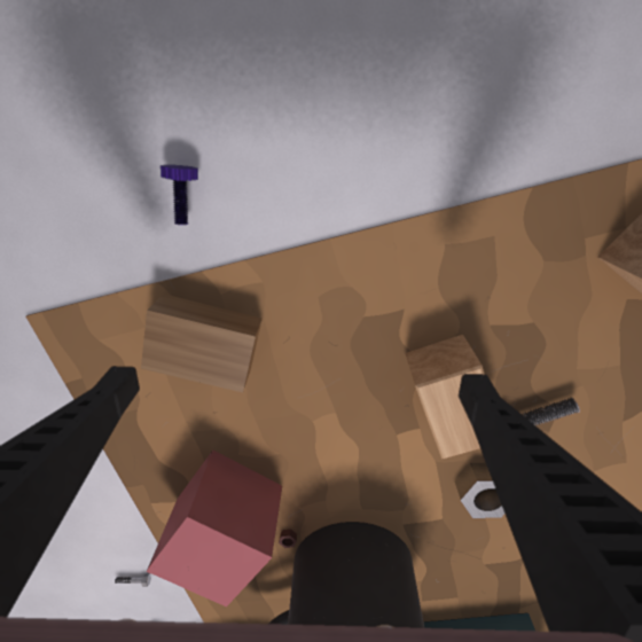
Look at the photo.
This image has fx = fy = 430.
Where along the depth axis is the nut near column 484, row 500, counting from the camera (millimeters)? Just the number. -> 237
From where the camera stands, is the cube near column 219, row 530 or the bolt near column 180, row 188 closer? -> bolt
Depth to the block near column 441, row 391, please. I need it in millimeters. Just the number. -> 181
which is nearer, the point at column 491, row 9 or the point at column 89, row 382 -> point at column 491, row 9
